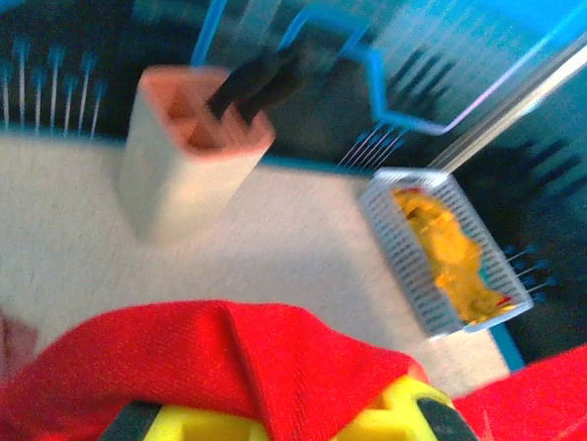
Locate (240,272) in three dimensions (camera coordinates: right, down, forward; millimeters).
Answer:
(-81, 78, 584)

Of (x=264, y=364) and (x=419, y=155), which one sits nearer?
(x=264, y=364)

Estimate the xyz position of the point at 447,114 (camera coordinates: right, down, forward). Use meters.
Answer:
(0.328, -0.225, 0.819)

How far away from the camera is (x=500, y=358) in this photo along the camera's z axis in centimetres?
77.6

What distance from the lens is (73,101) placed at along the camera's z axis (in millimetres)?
534

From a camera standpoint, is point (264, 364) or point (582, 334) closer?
point (264, 364)

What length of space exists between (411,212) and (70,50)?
2.144ft

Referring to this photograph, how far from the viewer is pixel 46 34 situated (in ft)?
1.47

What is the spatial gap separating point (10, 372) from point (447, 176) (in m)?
0.86

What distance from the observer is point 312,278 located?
647mm

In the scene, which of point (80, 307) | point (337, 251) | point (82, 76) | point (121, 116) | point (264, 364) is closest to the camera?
point (264, 364)

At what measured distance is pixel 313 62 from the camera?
23.82 inches

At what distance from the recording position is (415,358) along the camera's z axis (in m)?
0.66

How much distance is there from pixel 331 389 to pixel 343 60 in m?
0.63

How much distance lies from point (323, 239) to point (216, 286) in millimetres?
238

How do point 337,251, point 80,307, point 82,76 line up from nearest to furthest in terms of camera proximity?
point 80,307 < point 82,76 < point 337,251

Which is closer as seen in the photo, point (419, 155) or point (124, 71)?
point (124, 71)

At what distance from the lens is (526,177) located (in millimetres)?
819

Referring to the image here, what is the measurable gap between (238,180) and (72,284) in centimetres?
23.7

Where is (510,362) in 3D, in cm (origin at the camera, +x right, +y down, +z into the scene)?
(44.1, 28.8, 79.4)

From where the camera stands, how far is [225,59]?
0.55 metres

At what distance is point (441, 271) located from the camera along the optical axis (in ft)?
2.21

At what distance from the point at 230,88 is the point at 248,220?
29.2cm
